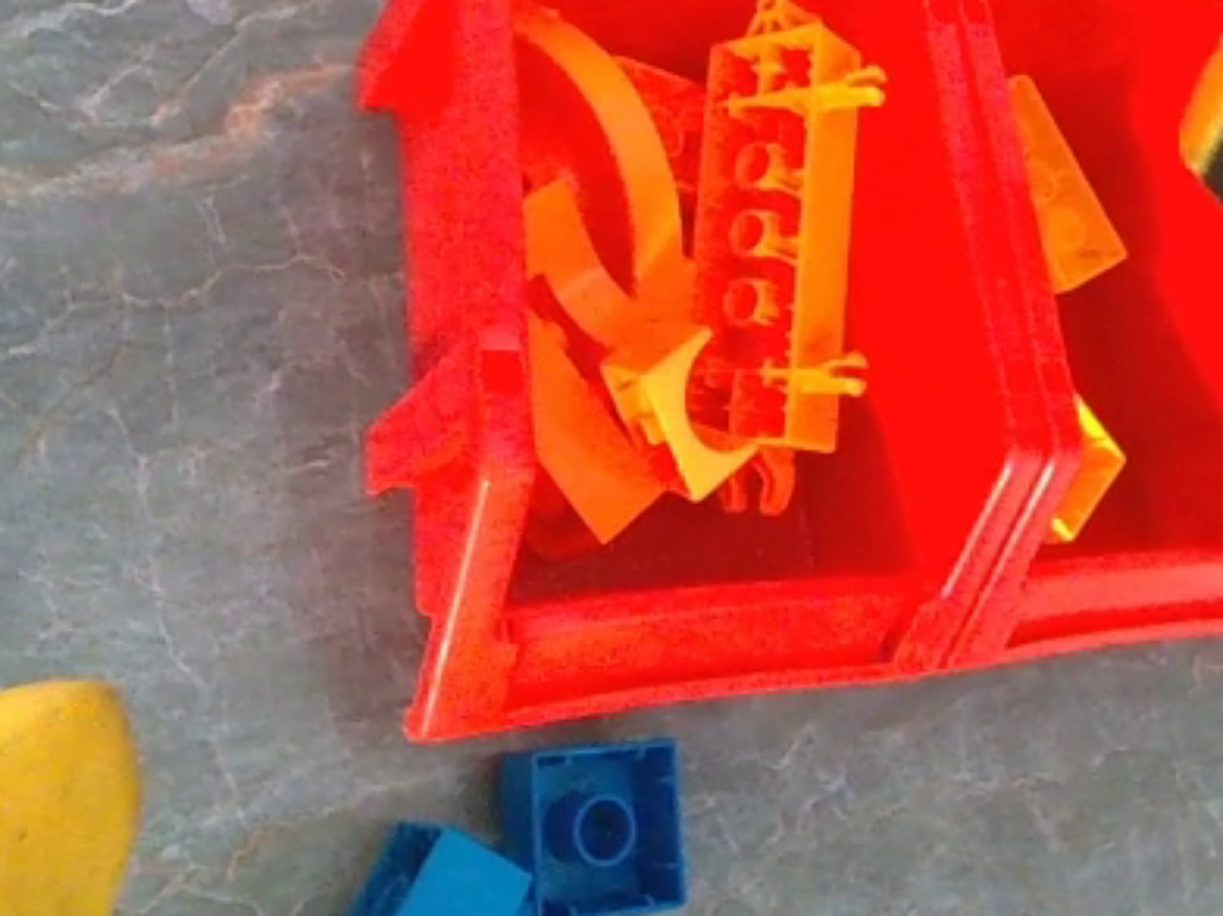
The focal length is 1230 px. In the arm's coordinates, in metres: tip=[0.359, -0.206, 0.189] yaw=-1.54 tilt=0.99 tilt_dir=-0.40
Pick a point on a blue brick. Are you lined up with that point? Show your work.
Blue brick: pixel (592, 811)
Where the gripper would land if it went straight down: (251, 793)
Error right in the picture ≈ 0.064 m
Error up in the picture ≈ -0.003 m
Picture right, in the arm's axes = (cos(yaw), sin(yaw)) = (cos(-1.54), sin(-1.54)) = (0.031, -1.000)
Picture up, in the arm's axes = (-sin(yaw), cos(yaw)) = (1.000, 0.031)
Move = error right × picture right + error up × picture up = 0.064 × (0.031, -1.000) + (-0.003) × (1.000, 0.031) = (-0.001, -0.064) m
Goal = tip + move = (0.359, -0.206) + (-0.001, -0.064) = (0.358, -0.270) m
Length of the move = √((-0.001)² + (-0.064)²) = 0.064 m
Lined up (within 0.02 m)? 0.064 ≥ 0.02, so no
